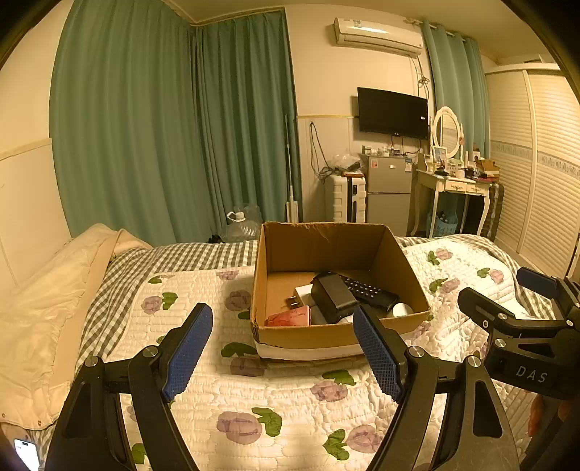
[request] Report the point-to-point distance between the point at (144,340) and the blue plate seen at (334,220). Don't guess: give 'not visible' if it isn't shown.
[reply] not visible
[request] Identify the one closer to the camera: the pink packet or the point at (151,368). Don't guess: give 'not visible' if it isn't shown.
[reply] The point at (151,368)
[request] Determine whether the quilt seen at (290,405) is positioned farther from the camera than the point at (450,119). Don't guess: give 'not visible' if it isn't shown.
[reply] No
